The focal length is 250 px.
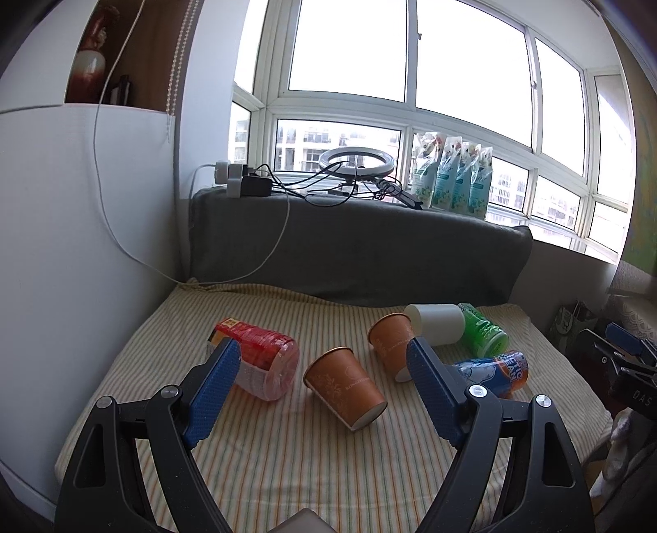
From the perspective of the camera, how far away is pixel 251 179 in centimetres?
48.9

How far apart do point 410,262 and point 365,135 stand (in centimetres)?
91.4

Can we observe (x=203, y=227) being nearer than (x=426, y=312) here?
No

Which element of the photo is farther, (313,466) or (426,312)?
(426,312)

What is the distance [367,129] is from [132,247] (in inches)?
46.07

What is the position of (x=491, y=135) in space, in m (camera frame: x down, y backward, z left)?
(-0.777, -1.038, -0.945)

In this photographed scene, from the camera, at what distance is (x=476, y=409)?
0.061 m

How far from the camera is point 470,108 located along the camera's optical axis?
3.341 feet

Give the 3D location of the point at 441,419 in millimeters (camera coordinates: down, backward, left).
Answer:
(51, -70, -41)

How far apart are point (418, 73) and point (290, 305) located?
1.341 m

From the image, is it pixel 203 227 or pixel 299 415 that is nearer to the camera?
pixel 299 415

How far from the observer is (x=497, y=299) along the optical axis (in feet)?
1.855

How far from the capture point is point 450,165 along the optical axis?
0.609m

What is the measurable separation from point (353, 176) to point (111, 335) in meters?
0.707

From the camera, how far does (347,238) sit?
1.667 ft

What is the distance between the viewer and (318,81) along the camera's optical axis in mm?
1002

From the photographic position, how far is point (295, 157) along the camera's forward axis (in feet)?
3.919

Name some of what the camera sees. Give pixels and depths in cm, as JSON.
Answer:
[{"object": "red bottle", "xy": [257, 361], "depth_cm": 25.2}]
